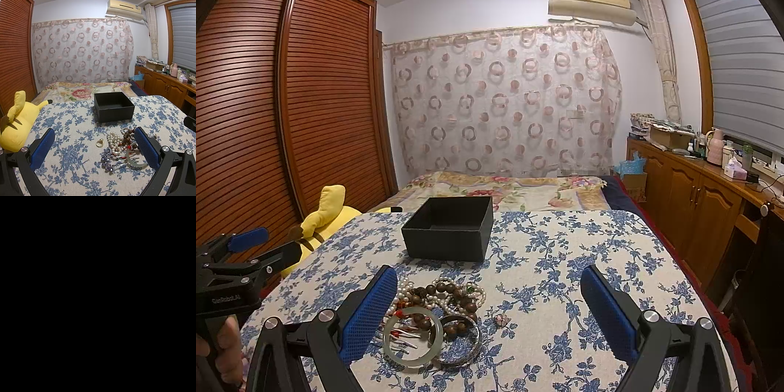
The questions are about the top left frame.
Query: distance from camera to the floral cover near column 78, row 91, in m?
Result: 1.32 m
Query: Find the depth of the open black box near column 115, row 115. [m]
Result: 0.33 m
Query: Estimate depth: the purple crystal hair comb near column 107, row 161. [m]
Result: 0.19 m
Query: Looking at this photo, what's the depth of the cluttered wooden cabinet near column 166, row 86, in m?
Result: 1.33 m
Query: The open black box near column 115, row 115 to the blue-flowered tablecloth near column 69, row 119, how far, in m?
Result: 0.17 m
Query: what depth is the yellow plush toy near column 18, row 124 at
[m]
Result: 0.41 m
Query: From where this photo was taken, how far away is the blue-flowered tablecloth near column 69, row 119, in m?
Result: 0.35 m
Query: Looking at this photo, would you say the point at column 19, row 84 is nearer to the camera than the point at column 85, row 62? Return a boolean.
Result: true
